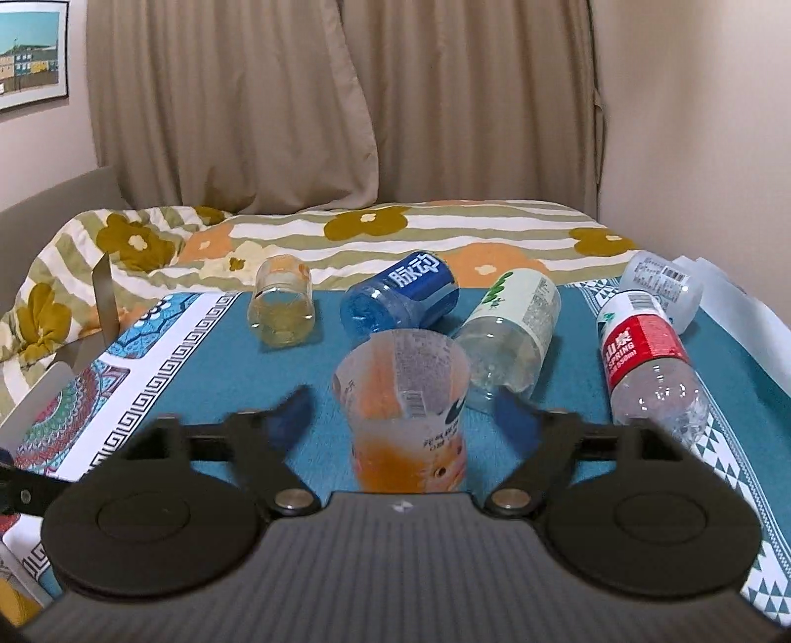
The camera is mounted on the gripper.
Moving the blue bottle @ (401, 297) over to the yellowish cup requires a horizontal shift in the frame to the left.
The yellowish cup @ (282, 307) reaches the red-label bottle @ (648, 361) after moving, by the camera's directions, 10 inches to the right, 1 inch down and 5 inches back.
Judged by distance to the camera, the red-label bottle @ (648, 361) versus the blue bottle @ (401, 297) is closer.
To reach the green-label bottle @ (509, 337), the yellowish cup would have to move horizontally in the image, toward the right.
